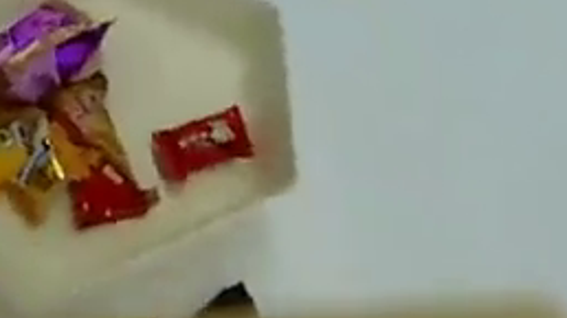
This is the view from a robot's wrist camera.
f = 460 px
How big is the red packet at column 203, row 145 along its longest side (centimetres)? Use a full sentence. In real life, the red packet at column 203, row 145 is about 4.3 centimeters long.
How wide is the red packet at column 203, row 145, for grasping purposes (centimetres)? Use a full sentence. Side to side, the width of the red packet at column 203, row 145 is about 2.4 centimeters.
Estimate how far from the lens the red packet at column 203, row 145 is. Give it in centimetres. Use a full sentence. The distance between the lens and the red packet at column 203, row 145 is 20.8 centimeters.
